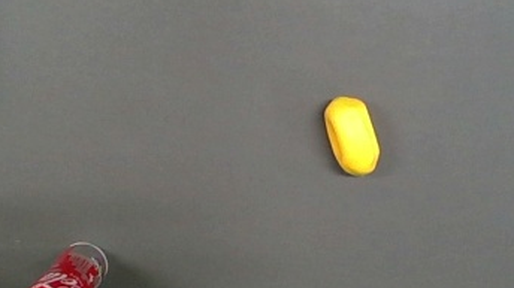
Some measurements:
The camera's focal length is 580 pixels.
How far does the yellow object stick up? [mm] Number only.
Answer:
46
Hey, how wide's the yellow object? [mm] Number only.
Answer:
44
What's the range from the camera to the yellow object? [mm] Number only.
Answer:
563
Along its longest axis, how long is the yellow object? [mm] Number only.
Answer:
79
